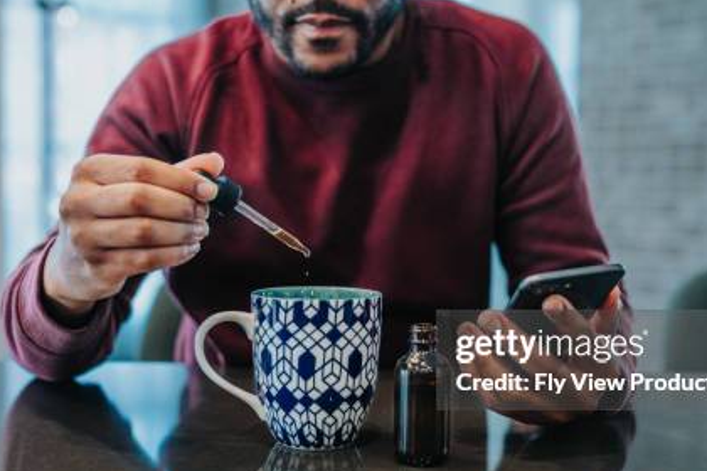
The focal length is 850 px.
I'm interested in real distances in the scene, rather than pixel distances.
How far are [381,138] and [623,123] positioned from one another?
2.38 meters

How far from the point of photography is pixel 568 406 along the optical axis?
0.71 metres

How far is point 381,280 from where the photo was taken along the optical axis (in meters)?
1.05

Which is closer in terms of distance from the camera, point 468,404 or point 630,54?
point 468,404

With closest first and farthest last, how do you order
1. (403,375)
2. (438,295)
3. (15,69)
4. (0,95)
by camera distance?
(403,375) → (438,295) → (0,95) → (15,69)

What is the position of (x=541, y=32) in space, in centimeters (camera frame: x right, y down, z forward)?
(92, -100, 420)

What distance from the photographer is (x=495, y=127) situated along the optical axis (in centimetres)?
109

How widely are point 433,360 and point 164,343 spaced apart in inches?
28.1

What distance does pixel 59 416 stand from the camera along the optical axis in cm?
77

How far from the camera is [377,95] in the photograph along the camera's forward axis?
108 cm

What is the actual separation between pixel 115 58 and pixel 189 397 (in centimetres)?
336

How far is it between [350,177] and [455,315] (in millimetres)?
352

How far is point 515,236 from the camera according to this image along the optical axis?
1086mm

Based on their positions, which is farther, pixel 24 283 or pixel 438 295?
pixel 438 295

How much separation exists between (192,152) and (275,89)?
0.13 m

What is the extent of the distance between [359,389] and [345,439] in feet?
0.15

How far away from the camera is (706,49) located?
9.89 feet

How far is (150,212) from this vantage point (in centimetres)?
67

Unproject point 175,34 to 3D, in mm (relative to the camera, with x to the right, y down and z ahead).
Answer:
(-871, -986, 4154)

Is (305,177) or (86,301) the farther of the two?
(305,177)

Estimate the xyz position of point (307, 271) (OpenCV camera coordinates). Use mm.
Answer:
(-57, 45, 1049)

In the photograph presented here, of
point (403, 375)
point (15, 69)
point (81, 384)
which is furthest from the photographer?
point (15, 69)

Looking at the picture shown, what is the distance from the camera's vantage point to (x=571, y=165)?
1.07m
